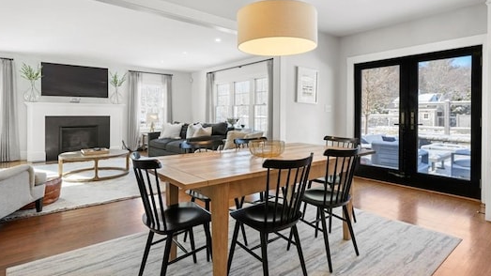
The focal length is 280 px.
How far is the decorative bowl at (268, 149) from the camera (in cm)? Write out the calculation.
Edges: (248, 148), (284, 148)
Physical size ~ 31.8 cm
Size in the image = 284 - 248 = 36 px
Depth = focal length * physical size / size in the image = 280 * 31.8 / 36 = 247.3 cm
